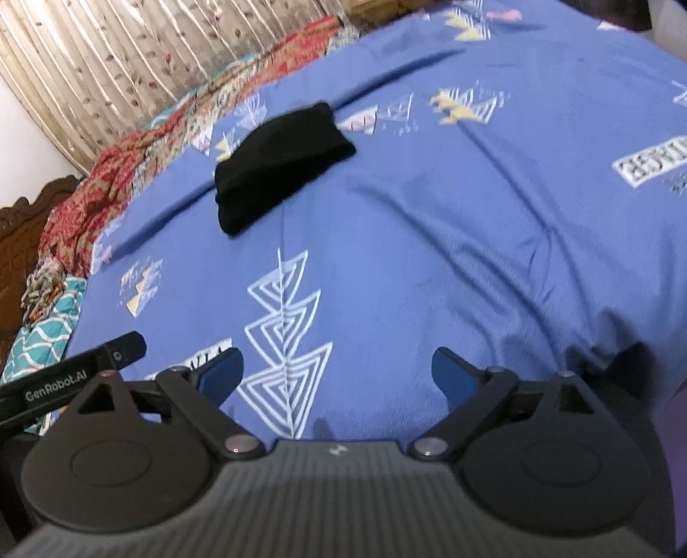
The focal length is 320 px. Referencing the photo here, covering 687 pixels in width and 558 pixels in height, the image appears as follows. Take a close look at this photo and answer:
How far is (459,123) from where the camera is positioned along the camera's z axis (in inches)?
12.18

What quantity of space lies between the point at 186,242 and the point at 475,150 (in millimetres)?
468

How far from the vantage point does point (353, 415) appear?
0.188 metres

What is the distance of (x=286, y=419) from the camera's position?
0.686ft

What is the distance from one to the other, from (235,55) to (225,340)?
4.222ft

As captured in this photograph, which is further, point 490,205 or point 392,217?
point 392,217

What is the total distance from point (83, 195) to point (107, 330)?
27.78 inches

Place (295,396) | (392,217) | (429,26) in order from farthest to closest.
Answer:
(429,26), (392,217), (295,396)

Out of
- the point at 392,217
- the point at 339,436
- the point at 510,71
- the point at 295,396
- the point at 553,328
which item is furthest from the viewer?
the point at 510,71

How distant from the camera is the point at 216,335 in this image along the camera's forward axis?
1.025 ft

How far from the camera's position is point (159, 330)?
38.1 centimetres

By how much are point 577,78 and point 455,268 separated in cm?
32.1

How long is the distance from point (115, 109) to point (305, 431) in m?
1.608

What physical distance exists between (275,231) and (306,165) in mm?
95

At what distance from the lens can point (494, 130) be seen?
270 millimetres

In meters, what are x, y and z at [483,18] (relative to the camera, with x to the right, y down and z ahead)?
(0.291, -0.507, 0.430)

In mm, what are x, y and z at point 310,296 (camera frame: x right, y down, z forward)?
(-22, 18, 274)

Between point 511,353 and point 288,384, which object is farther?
point 288,384

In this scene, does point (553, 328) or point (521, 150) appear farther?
point (521, 150)

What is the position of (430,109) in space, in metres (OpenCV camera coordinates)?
(0.124, -0.216, 0.367)

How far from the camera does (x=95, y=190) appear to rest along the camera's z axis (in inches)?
32.92

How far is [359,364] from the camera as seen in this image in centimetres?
20.7

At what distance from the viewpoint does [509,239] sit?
0.195 m
